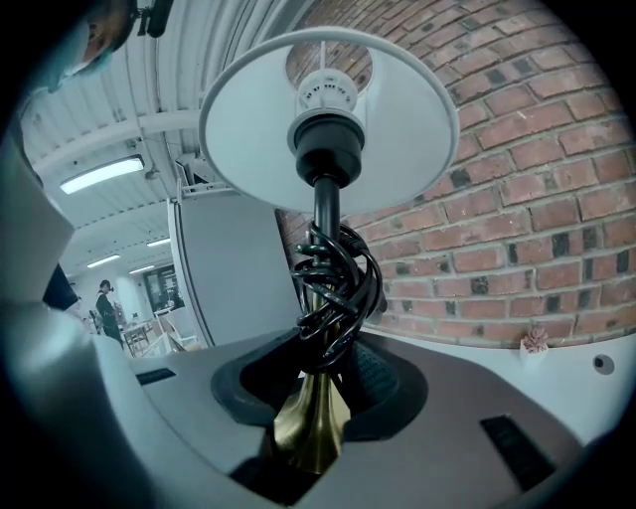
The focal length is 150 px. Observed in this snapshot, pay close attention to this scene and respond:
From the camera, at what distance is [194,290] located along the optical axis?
0.561 m

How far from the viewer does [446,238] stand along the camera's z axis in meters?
0.280

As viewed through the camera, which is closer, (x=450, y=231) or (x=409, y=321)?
(x=450, y=231)

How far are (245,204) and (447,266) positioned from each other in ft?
2.937

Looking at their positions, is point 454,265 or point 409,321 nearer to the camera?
point 454,265

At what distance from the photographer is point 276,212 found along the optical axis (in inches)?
38.27

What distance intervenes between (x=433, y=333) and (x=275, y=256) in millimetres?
766

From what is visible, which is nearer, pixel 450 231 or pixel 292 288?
pixel 450 231

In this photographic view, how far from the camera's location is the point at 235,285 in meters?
0.674

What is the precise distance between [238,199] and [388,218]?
747 millimetres

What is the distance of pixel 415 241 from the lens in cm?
34.1

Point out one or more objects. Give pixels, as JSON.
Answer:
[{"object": "brass stem", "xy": [313, 427]}]

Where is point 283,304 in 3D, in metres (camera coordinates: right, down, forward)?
(-0.202, 0.272, 0.796)

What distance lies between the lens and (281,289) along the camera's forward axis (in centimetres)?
80.1

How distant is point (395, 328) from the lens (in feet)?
1.446

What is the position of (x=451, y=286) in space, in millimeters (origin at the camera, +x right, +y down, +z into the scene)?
(311, 74, 286)

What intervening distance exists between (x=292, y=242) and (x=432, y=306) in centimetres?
74.0

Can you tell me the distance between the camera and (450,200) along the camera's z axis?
0.253 meters
